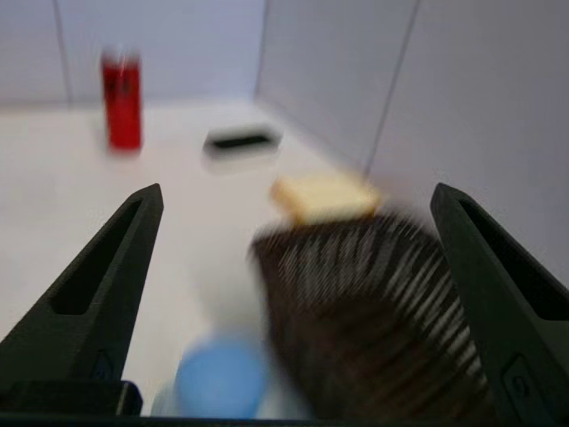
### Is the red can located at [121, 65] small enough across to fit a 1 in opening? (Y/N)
N.

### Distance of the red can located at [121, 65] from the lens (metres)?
Roughly 0.585 m.

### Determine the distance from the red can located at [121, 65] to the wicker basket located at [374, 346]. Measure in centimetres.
Roughly 52.1 cm.

